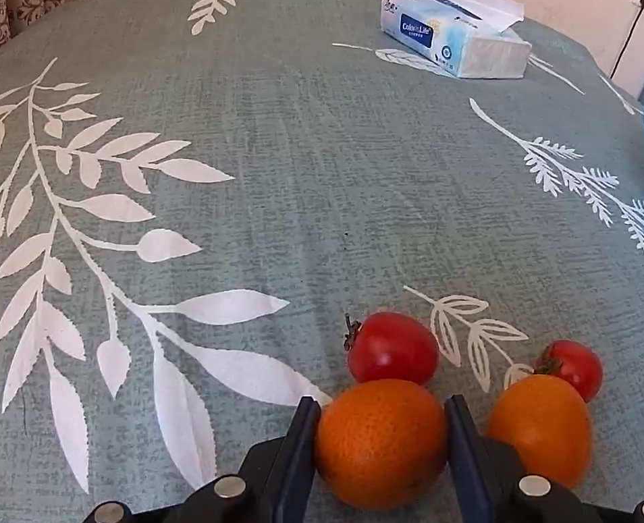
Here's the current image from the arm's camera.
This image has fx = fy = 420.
> In this image, which is closer: pixel <523, 393> or pixel <301, 272>?
pixel <523, 393>
> Camera-to-pixel <564, 146> range?
27.1 cm
> Determine whether pixel <66, 135> is positioned farther from the camera than pixel <262, 84>. Return a boolean.
false
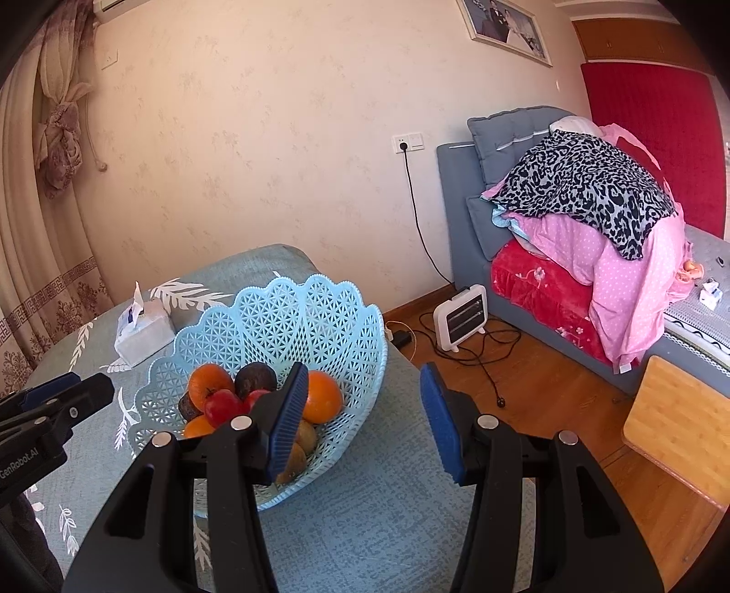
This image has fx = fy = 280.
> In this image, which is closer: pixel <291, 104> or pixel <471, 106>?
pixel <291, 104>
> Camera-to-pixel <343, 134> range?
108.7 cm
> Determine whether pixel <426, 140> is positioned farther from the camera than pixel <591, 247>. Return a boolean.
true
